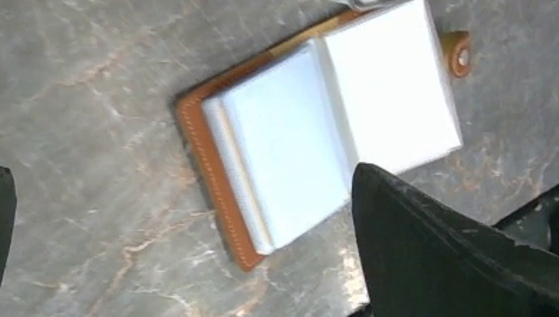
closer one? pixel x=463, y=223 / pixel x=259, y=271 pixel x=463, y=223
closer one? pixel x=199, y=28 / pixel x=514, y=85 pixel x=199, y=28
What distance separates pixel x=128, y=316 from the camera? 30.6 cm
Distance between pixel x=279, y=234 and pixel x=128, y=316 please 8.8 cm
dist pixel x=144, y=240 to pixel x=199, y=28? 10.6 cm
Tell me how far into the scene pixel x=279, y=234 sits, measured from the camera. 32.9 cm
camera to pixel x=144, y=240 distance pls 29.8 cm
